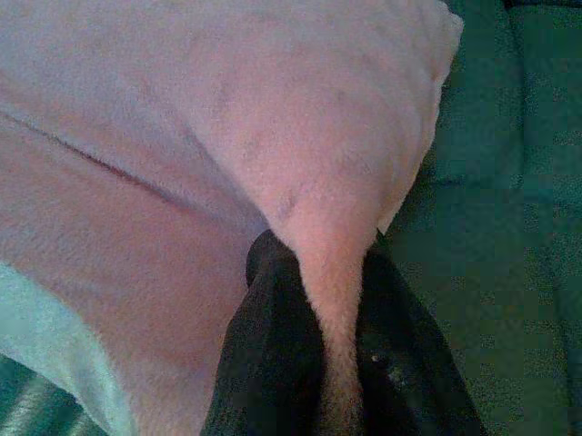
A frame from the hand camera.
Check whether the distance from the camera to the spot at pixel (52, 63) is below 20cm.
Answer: yes
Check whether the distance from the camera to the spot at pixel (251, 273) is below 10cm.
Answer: yes
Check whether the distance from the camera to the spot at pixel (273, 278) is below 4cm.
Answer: no
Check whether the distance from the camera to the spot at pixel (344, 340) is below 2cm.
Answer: no
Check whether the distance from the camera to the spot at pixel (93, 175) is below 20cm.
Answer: yes
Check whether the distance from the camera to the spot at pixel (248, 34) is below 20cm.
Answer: yes
